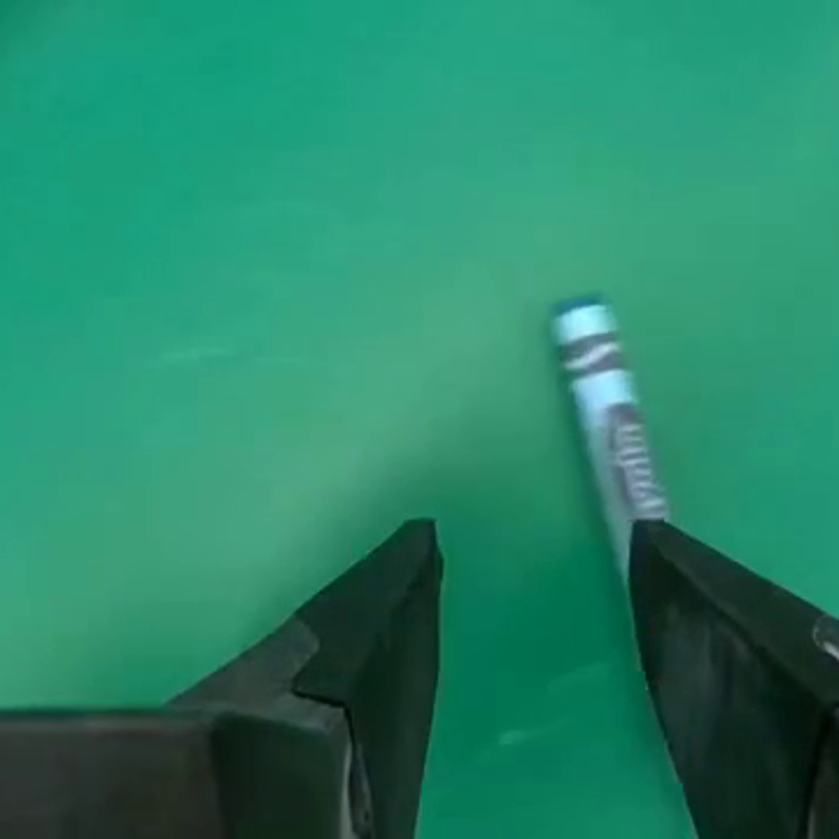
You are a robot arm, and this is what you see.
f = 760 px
To center the blue crayon at (x=611, y=436) on the tool axis, the gripper moves 0.014 m to the right and 0.010 m up.
The z-distance from the camera to the blue crayon at (x=611, y=436) is 0.127 m.
